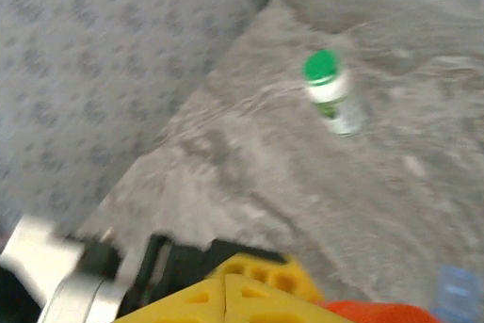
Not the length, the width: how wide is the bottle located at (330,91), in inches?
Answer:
1.8 inches
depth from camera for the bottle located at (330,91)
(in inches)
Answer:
16.0 inches
